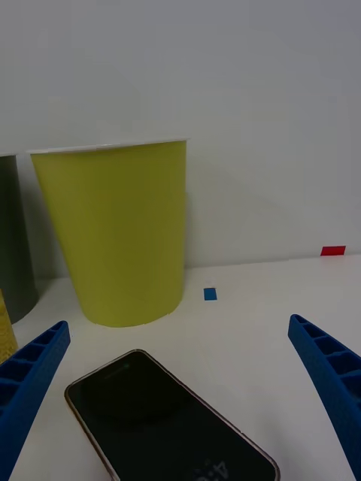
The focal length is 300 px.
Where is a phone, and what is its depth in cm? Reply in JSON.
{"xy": [162, 420], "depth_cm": 21.3}
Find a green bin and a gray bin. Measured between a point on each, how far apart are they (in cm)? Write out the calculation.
Green bin: at (119, 232), depth ≈ 34.2 cm
Gray bin: at (11, 240), depth ≈ 39.5 cm
Offset in the image plane ≈ 15.8 cm
Depth offset = 39.5 − 34.2 = 5.3 cm
Total distance = √(offset in the image plane² + depth offset²) = √(15.8² + 5.3²) = 16.7 cm
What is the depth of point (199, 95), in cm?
44.8
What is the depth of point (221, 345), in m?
0.34
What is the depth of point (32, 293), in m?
0.46
